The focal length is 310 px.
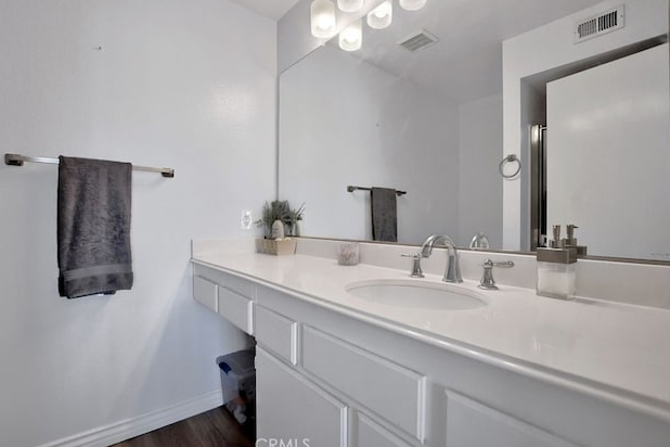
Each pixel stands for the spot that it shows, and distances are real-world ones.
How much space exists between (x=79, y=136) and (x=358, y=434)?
1596 millimetres

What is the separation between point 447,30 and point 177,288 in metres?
1.70

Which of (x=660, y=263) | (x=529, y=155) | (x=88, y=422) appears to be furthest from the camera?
(x=88, y=422)

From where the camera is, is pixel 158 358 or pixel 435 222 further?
pixel 158 358

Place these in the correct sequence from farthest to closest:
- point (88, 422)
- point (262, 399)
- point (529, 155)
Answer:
point (88, 422) > point (262, 399) > point (529, 155)

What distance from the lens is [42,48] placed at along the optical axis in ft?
4.20

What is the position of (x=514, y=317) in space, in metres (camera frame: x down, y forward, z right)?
(0.19, 0.64, 0.37)

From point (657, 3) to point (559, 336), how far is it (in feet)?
2.67

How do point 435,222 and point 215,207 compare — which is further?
point 215,207

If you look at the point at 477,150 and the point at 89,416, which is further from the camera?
the point at 89,416

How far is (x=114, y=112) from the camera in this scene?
1430 millimetres

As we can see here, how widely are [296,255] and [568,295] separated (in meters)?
1.28

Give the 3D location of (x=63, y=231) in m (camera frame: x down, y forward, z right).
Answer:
(0.03, 1.25, -1.10)

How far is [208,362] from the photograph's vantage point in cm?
171

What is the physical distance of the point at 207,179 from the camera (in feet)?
5.58

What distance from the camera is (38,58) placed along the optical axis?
127 cm

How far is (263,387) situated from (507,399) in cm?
86

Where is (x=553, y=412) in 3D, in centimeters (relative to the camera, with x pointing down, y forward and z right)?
(26, 42, 30)

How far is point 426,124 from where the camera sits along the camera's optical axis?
1254mm

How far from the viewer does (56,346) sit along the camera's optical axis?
52.2 inches

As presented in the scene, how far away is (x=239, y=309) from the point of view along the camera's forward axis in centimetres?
120

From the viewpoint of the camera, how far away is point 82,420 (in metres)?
1.37

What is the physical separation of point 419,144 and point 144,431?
1859 mm
